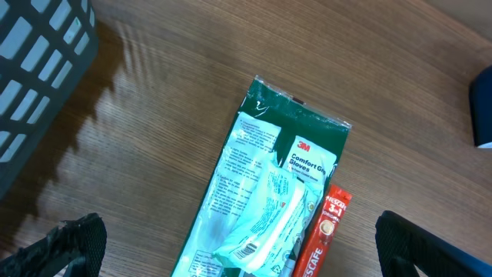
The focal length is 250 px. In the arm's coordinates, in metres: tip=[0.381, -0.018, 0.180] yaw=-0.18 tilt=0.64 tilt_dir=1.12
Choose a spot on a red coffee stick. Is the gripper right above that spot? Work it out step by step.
Red coffee stick: at (337, 200)
Going straight down, the gripper lands at: (212, 195)
Offset right in the image ≈ 0.151 m
Offset up in the image ≈ -0.007 m
Image right, in the arm's axes = (cos(yaw), sin(yaw)) = (cos(-0.18), sin(-0.18)) = (0.984, -0.179)
Image up, in the arm's axes = (-sin(yaw), cos(yaw)) = (0.179, 0.984)
Move = offset right × image right + offset up × image up = 0.151 × (0.984, -0.179) + (-0.007) × (0.179, 0.984) = (0.147, -0.034) m
Target = tip + move = (0.381, -0.018) + (0.147, -0.034) = (0.528, -0.052) m
Distance to move = √(0.147² + (-0.034)²) = 0.151 m
Lined up (within 0.02 m)? 0.151 ≥ 0.02, so no
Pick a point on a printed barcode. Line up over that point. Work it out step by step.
Printed barcode: at (248, 250)
Going straight down, the gripper lands at: (212, 195)
Offset right in the image ≈ 0.035 m
Offset up in the image ≈ -0.051 m
Image right, in the arm's axes = (cos(yaw), sin(yaw)) = (cos(-0.18), sin(-0.18)) = (0.984, -0.179)
Image up, in the arm's axes = (-sin(yaw), cos(yaw)) = (0.179, 0.984)
Move = offset right × image right + offset up × image up = 0.035 × (0.984, -0.179) + (-0.051) × (0.179, 0.984) = (0.025, -0.056) m
Target = tip + move = (0.381, -0.018) + (0.025, -0.056) = (0.406, -0.074) m
Distance to move = √(0.025² + (-0.056)²) = 0.061 m
Already lined up (within 0.02 m)? 0.061 ≥ 0.02, so no
